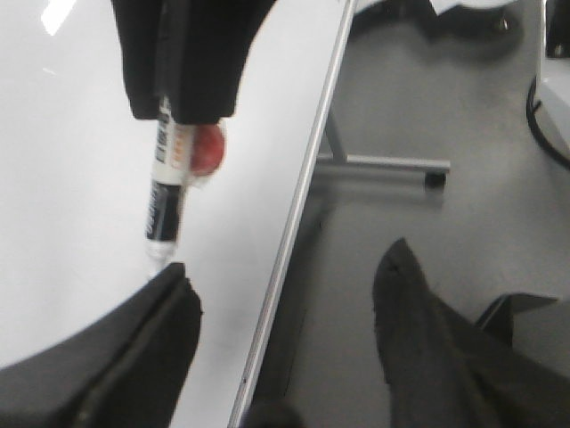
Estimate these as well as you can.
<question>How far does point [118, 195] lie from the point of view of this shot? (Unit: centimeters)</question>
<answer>37.6</answer>
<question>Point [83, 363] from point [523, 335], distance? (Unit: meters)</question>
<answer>0.864</answer>
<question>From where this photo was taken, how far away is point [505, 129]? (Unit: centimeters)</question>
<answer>128.2</answer>
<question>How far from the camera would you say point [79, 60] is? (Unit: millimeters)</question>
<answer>368</answer>
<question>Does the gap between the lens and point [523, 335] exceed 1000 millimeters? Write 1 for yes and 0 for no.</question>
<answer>0</answer>
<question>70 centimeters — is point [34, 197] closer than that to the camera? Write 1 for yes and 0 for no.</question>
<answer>1</answer>
